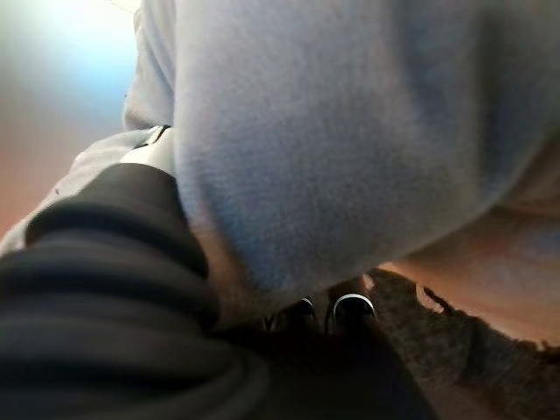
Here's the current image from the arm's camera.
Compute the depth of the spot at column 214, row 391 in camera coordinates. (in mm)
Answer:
It's roughly 48 millimeters from the lens.
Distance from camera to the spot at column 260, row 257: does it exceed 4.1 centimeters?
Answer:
Yes.
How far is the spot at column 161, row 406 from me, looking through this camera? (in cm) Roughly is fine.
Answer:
Depth: 4 centimeters.
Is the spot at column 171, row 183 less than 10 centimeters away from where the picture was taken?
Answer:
Yes.
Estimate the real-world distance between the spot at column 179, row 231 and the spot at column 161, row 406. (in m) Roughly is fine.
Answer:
roughly 0.03 meters
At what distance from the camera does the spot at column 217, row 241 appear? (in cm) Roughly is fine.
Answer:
The camera is 6 centimeters from the spot at column 217, row 241.
